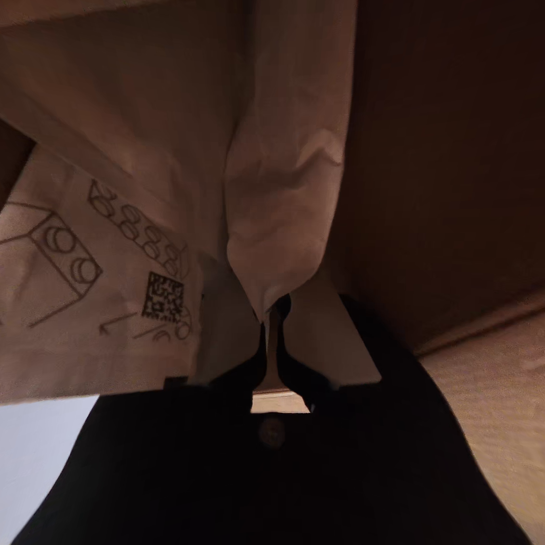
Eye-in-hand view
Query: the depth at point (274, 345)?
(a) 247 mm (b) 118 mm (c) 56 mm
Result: b
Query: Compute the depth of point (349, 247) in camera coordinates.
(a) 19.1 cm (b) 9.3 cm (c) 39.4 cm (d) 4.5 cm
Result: b
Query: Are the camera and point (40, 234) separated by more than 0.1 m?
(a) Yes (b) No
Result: b
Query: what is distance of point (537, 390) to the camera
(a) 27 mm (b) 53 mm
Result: b
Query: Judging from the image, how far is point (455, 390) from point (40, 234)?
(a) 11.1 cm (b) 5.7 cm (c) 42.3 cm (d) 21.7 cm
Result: a
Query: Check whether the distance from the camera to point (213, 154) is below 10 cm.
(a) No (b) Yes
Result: b
